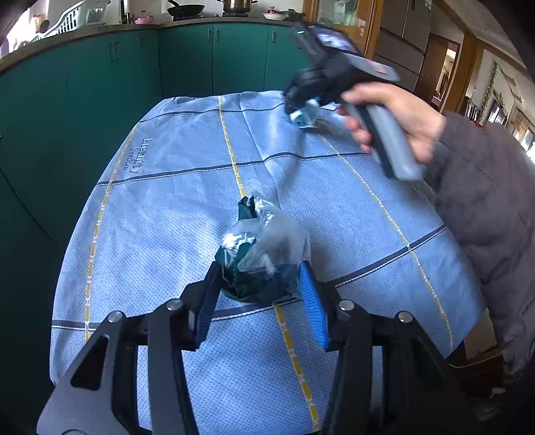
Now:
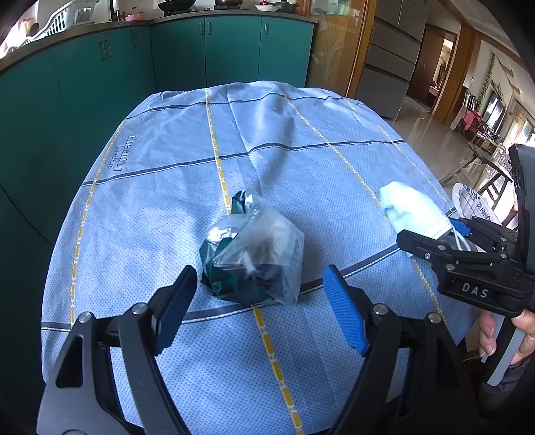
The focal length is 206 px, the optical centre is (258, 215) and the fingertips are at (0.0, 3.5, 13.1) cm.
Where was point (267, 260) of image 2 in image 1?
[285, 261]
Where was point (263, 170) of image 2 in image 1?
[280, 178]
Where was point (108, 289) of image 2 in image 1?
[127, 288]
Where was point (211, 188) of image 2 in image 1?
[230, 193]
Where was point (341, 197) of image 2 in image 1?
[351, 205]
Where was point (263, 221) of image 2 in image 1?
[278, 225]
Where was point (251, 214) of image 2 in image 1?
[265, 219]
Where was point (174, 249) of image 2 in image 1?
[196, 250]
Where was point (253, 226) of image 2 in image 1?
[271, 230]
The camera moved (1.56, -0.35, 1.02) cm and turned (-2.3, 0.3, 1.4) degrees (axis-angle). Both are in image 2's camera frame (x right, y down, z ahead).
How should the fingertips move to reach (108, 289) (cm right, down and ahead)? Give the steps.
In image 1: (127, 288)
Lens distortion: too large to triangulate
Depth by eye ~ 12.3 cm
Right of the camera ~ -11.9 cm
Down from the camera ~ 5.9 cm
From the fingertips = (right, down, depth) - fingertips = (-11.9, 5.9, 12.3) - (0.0, 3.5, 13.1) = (-11.9, 2.4, -0.8) cm
Would the fingertips close on that exact spot? no
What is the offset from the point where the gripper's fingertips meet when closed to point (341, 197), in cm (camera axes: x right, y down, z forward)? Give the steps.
In image 1: (351, 205)
Lens distortion: small
Corrected for the turn = (351, 205) rotated by (2.3, -0.3, -1.4) degrees = (350, 194)
Shift in x = 350 - 341 = 9 px, too small to triangulate
Depth by eye ~ 19.8 cm
Right of the camera ~ 8.4 cm
Down from the camera ~ -1.7 cm
From the fingertips = (right, down, depth) - fingertips = (8.4, -1.7, 19.8) - (0.0, 3.5, 13.1) = (8.4, -5.2, 6.7) cm
Would the fingertips close on that exact spot? no
